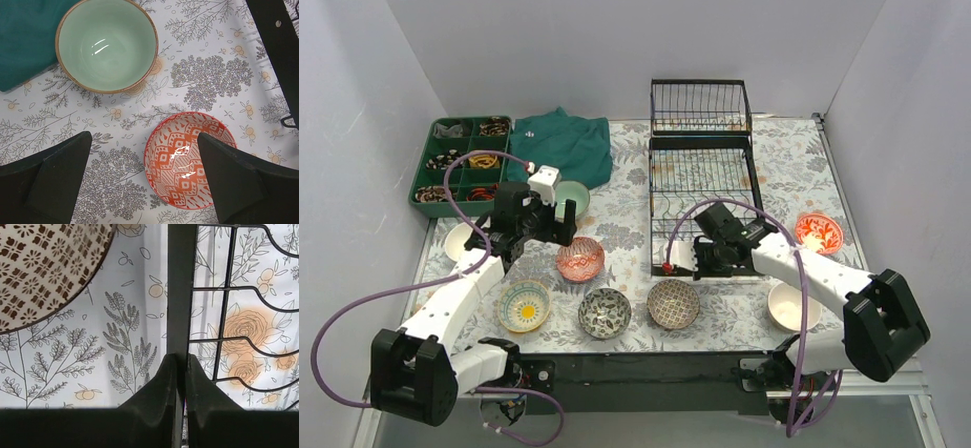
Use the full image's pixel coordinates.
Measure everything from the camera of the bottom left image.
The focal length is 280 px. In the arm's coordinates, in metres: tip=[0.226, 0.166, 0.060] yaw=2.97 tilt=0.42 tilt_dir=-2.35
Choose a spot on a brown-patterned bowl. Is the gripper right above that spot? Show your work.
Brown-patterned bowl: pixel (23, 236)
Spot straight below the gripper: (166, 316)
Offset right in the picture: about -0.070 m
Offset up in the picture: about 0.062 m
Picture right, in the arm's axes = (cos(yaw), sin(yaw)) = (cos(2.97), sin(2.97)) = (-0.985, 0.171)
Picture up, in the arm's axes = (-sin(yaw), cos(yaw)) = (-0.171, -0.985)
Move = offset right * picture right + offset up * picture up = -0.070 * (-0.985, 0.171) + 0.062 * (-0.171, -0.985) = (0.058, -0.073) m
Goal = tip + move = (0.226, 0.166) + (0.058, -0.073) = (0.284, 0.093) m
Length of the move = sqrt(0.058^2 + (-0.073)^2) = 0.093 m
Lined up (within 0.02 m)? 0.093 >= 0.02, so no
